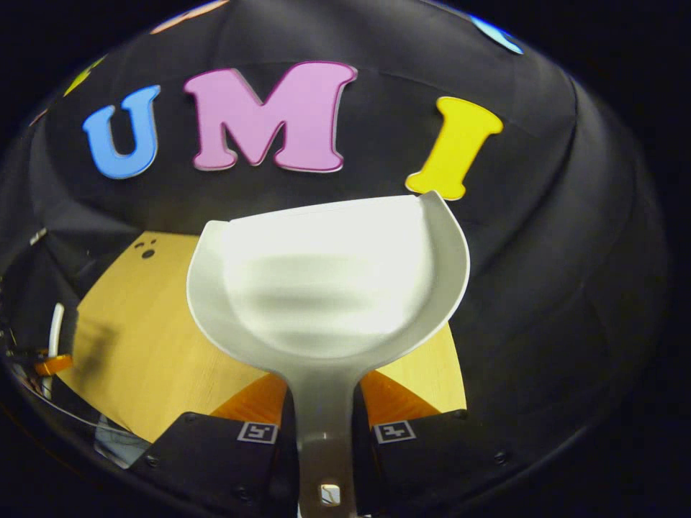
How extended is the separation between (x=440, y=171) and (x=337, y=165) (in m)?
0.168

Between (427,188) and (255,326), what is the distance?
35.3 cm

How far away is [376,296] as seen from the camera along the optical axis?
0.523 feet

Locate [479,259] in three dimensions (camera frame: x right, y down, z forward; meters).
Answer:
(0.337, -0.001, 0.505)

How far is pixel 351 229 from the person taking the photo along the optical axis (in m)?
0.177

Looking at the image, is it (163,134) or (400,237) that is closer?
(400,237)

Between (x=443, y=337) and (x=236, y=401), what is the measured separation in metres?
0.460

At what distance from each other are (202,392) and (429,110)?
2.080 feet

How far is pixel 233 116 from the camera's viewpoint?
255mm

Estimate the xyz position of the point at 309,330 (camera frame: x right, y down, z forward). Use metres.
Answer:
(-0.024, 0.056, 0.151)

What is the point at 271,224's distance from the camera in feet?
0.599

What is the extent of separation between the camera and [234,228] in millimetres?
186

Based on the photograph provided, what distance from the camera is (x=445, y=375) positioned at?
0.368 m

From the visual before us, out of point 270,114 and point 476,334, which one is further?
point 476,334

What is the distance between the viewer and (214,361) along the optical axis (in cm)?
32.9

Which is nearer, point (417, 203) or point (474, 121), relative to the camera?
point (417, 203)

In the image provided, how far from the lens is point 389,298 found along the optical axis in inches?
6.23

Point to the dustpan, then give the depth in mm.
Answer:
(329, 287), 163 mm
